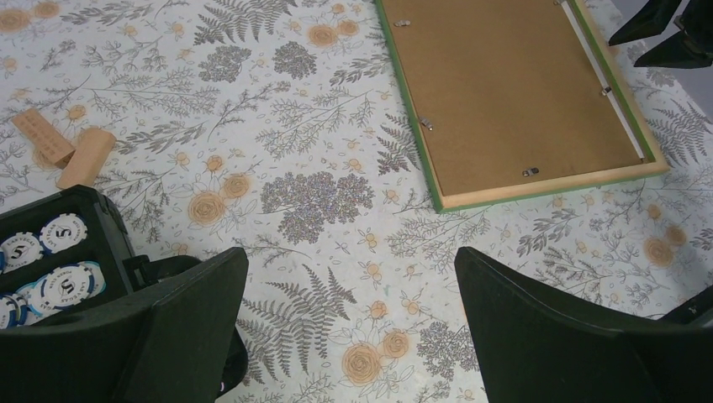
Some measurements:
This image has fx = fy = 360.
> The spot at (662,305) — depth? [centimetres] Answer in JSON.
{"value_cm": 43.7}
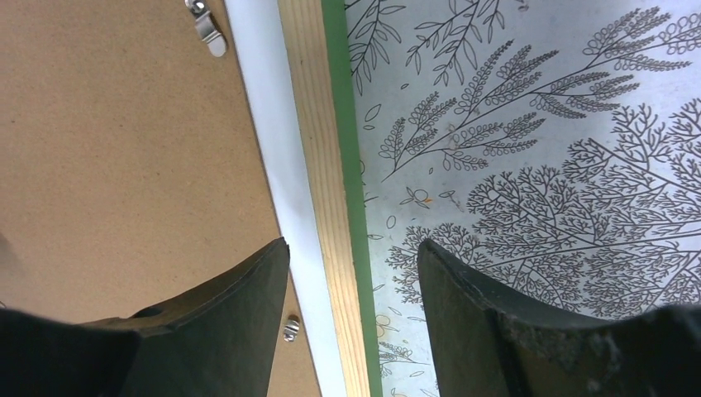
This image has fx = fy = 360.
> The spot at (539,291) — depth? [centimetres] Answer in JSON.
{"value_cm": 15.5}
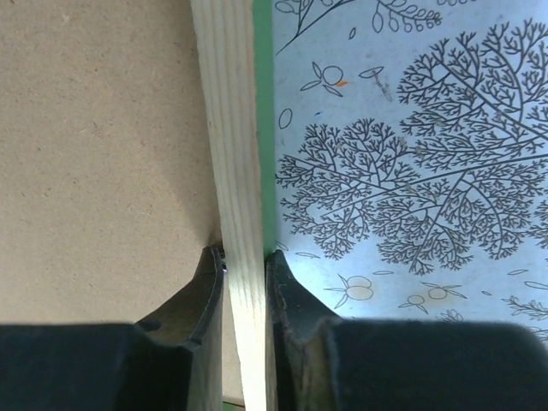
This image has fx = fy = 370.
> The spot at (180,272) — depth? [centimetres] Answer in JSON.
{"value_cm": 16.4}
